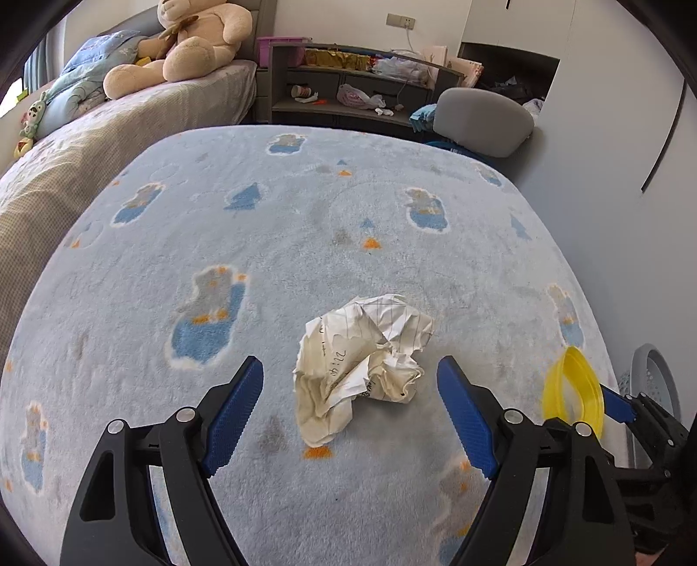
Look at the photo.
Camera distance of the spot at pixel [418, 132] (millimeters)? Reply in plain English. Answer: I'd say 921 millimeters.
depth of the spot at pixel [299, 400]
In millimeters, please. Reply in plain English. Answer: I'd say 124 millimeters.
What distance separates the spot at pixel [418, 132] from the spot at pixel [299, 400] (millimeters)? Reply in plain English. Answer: Around 1122 millimeters.
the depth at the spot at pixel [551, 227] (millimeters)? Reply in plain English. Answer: It's about 629 millimeters away.
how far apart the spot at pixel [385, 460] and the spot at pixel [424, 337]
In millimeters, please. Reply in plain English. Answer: Roughly 75 millimeters in a straight line.
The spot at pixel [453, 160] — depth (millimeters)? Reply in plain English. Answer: Its depth is about 403 millimeters.
